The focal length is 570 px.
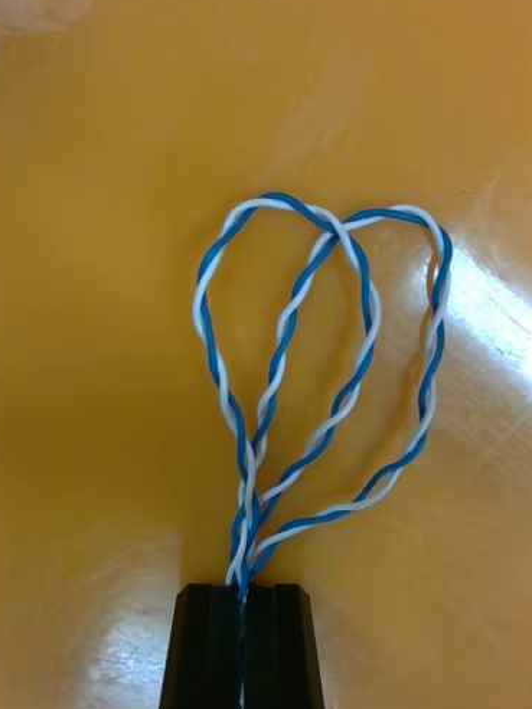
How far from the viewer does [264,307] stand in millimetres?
91

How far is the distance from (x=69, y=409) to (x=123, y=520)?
0.022m

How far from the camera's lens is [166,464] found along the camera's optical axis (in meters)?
0.098

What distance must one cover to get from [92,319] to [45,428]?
0.068 feet

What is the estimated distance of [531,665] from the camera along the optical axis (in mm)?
119

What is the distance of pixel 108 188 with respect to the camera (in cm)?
8.3

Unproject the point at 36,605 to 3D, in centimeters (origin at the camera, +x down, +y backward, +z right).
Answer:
(4.6, -10.4, -4.2)

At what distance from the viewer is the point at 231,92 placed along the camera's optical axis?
0.080 meters

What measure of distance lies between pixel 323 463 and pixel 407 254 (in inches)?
1.51

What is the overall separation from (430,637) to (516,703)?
0.027 meters

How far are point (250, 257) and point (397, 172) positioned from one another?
1.02 inches

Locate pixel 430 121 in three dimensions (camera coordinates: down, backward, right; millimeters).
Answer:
(-35, -84, 25)

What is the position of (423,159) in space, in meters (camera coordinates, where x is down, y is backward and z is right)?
(-0.030, -0.086, 0.024)

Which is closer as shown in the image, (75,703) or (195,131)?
(195,131)

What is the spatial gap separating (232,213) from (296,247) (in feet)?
0.037

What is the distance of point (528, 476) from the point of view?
0.345 ft

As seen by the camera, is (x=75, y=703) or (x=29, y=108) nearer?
(x=29, y=108)

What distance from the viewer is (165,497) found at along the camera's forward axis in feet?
0.327

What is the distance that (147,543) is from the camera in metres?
0.102

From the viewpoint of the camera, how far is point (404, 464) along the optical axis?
4.02 inches

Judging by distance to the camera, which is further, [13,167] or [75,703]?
[75,703]
